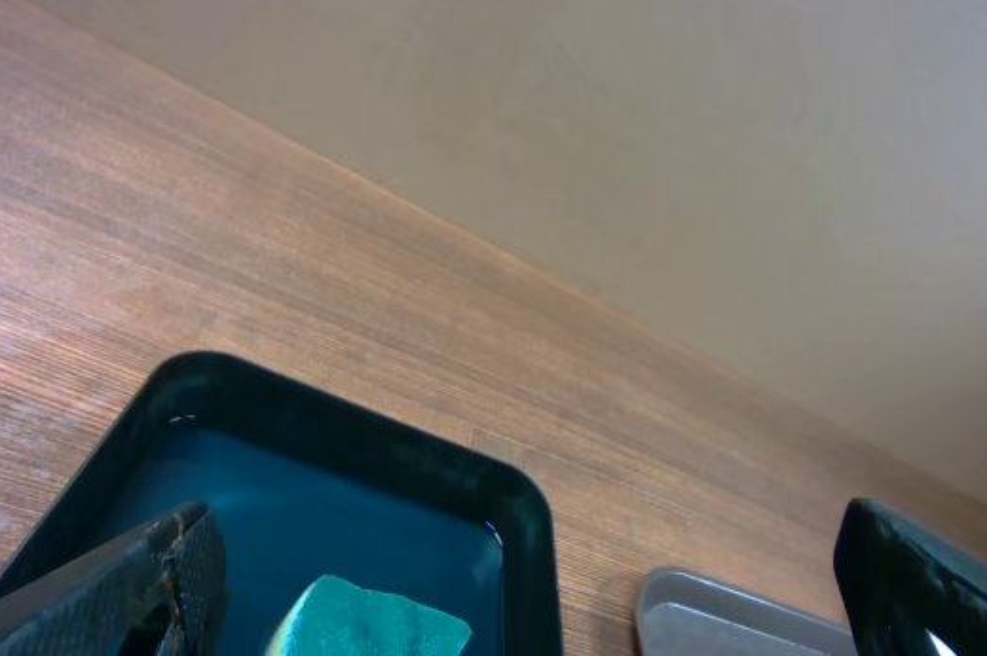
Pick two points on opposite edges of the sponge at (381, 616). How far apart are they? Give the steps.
True size ≈ 5.9 cm
Edges: (287, 616), (448, 616)
Size in the image = 448 - 287 = 161 px
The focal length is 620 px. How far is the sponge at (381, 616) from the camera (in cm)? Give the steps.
Distance = focal length × true size / size in the image = 620 × 5.9 / 161 = 22.7 cm
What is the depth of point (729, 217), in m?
0.61
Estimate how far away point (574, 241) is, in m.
0.63
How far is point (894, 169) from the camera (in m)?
0.59
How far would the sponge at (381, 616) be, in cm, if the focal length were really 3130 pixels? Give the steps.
Distance = focal length × true size / size in the image = 3130 × 5.9 / 161 = 114.7 cm
